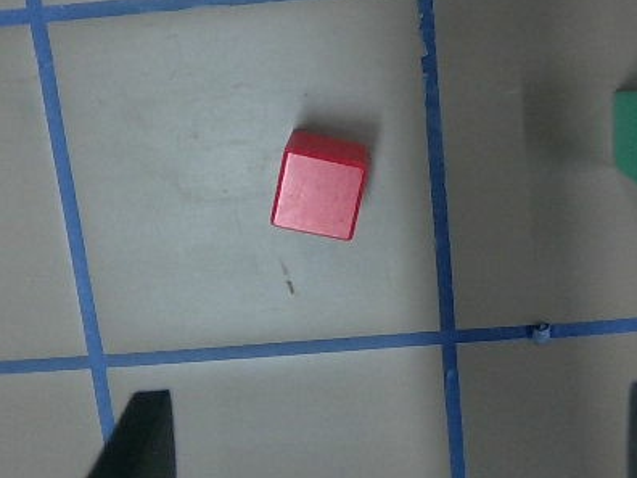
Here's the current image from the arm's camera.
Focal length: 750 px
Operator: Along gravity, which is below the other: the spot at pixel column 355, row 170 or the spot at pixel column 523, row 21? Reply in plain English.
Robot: The spot at pixel column 523, row 21 is lower.
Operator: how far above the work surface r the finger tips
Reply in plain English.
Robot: The drop is 319mm.
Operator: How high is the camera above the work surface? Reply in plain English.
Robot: The camera is at 463mm.
